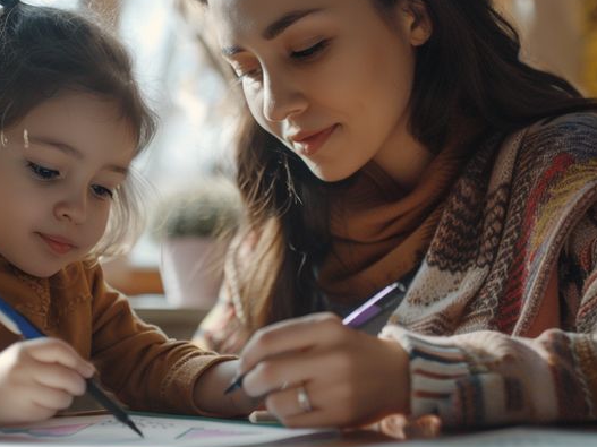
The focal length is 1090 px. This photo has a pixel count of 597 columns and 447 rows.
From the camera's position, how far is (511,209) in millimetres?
1210

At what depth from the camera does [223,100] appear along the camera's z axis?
2880 mm

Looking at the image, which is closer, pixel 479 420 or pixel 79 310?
pixel 479 420

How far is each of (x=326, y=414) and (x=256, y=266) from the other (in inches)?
28.2

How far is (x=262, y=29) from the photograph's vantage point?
3.95 ft

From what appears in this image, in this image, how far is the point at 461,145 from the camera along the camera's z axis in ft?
4.47

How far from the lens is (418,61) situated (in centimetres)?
138

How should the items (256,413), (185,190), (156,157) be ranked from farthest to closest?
(156,157) > (185,190) > (256,413)

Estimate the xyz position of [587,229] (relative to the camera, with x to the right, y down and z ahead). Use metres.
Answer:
(0.28, 0.01, 1.08)

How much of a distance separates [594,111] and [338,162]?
0.29 metres

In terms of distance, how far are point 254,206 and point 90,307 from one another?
39cm

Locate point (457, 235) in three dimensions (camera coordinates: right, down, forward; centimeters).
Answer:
(18, 1, 124)

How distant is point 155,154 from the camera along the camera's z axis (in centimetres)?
291

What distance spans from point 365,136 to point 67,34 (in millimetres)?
362

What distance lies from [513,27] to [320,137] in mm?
350

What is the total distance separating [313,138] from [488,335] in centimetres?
50

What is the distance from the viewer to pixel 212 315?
1522 millimetres

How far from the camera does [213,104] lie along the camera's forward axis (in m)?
2.90

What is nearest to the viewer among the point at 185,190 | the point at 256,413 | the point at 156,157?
the point at 256,413

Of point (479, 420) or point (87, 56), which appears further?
point (87, 56)

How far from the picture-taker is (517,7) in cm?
367

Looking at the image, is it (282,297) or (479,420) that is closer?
(479,420)

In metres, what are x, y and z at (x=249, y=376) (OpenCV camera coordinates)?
(-0.03, 0.11, 0.76)
